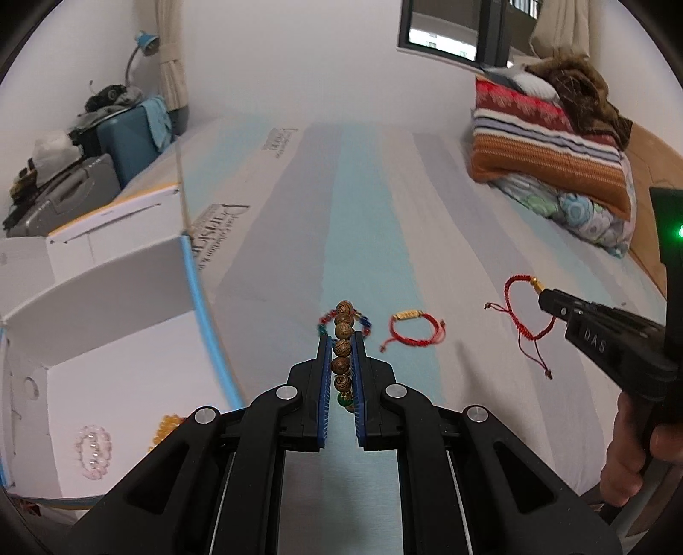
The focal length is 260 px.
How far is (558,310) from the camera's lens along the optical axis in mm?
147

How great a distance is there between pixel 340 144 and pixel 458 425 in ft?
3.089

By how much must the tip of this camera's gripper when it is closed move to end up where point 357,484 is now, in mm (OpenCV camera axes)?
(19, 161, 66)

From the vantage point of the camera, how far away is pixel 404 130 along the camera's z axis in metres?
1.004

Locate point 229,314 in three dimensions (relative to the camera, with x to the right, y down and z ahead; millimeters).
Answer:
(-144, 45, 324)

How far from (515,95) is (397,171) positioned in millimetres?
599

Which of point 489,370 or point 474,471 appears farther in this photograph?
point 489,370

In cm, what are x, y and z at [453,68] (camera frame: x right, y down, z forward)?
(51.3, -94.5, 79.9)

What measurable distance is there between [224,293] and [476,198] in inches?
28.47

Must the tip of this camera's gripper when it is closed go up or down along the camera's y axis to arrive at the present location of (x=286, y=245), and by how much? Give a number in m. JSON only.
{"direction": "up", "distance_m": 0.095}

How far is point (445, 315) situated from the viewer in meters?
0.350

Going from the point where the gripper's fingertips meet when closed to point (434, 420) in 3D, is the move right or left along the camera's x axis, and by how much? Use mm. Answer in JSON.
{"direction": "right", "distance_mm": 26}

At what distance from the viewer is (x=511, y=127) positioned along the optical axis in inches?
25.25

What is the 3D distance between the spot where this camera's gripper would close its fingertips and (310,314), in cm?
21.0

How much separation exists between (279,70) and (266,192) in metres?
0.734

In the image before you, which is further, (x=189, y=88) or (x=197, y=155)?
(x=189, y=88)

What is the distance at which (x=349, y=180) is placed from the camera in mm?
657

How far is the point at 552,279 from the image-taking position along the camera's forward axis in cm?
43.9

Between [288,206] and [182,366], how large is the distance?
1.278ft

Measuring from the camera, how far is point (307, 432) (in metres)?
0.062

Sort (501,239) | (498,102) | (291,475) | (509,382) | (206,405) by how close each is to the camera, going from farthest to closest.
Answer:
(498,102), (501,239), (509,382), (206,405), (291,475)

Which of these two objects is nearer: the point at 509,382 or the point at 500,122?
the point at 509,382

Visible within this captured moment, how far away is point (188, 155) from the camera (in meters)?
0.741

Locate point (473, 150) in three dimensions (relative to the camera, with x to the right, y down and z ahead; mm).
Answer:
(475, -459, 761)

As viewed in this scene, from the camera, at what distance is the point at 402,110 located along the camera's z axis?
3.164 feet

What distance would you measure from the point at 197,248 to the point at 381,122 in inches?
38.57

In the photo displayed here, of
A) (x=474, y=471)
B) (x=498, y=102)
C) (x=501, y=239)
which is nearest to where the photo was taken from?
(x=474, y=471)
